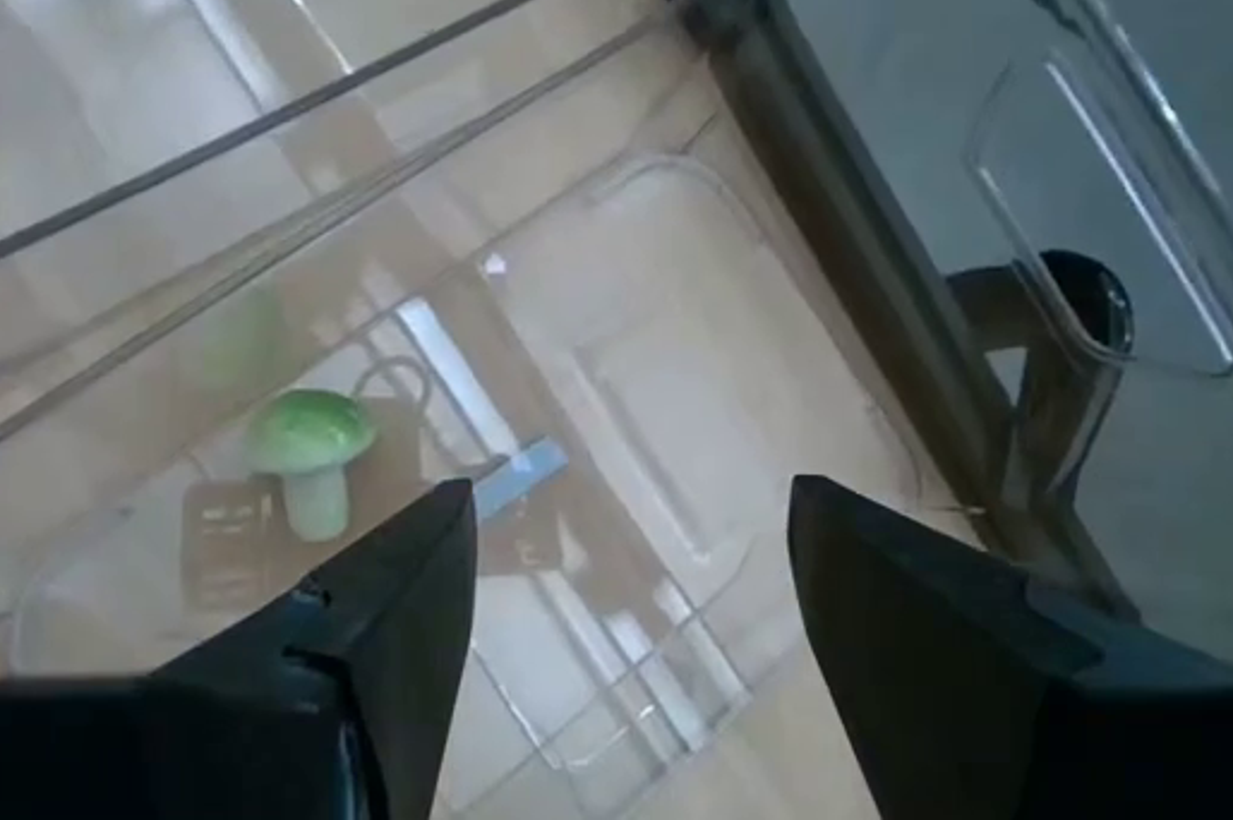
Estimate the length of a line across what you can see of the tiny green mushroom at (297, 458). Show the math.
True span ≈ 2.3 cm
Edge pixels: (248, 443), (344, 474)
Span in the image = √((344 − 248)² + (474 − 443)²) = 101 px
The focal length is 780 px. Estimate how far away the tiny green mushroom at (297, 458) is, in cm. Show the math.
Depth = focal length × true span / span in the image = 780 × 2.3 / 101 = 17.8 cm
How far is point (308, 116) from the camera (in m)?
0.207
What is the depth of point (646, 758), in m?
0.215
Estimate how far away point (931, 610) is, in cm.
7.1
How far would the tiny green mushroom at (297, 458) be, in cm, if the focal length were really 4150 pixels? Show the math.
Depth = focal length × true span / span in the image = 4150 × 2.3 / 101 = 94.5 cm
